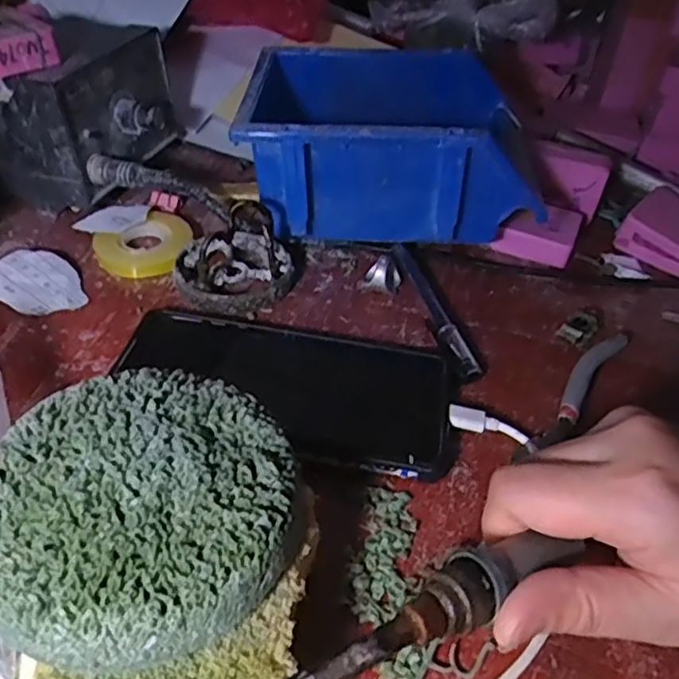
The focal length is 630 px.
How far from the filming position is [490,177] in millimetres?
346

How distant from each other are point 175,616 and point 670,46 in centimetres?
46.7

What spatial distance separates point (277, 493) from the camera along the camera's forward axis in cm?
20.3

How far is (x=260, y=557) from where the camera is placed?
18.8 centimetres

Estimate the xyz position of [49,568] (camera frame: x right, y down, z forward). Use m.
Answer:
(-0.082, 0.065, 0.179)

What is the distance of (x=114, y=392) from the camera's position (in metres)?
0.23

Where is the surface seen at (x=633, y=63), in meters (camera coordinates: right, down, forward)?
(0.222, -0.209, 0.479)

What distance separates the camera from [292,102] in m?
0.43

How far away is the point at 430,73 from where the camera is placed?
409 millimetres

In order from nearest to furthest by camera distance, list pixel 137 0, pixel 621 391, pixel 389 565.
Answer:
pixel 389 565 < pixel 621 391 < pixel 137 0

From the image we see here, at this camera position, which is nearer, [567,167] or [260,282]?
[260,282]

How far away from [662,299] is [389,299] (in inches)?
6.68

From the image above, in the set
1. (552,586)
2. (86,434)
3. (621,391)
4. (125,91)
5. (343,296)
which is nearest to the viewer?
(552,586)

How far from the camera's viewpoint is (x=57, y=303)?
0.35 m

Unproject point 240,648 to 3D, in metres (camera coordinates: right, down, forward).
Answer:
(-0.029, 0.092, 0.188)

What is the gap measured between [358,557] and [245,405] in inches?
3.12

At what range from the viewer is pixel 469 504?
0.911ft

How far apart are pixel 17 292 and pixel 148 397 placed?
0.16 metres

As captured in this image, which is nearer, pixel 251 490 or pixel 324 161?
pixel 251 490

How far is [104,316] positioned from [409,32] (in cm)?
34.4

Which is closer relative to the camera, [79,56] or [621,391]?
[621,391]

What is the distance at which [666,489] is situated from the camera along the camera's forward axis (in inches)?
7.58

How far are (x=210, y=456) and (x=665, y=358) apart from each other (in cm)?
27.5
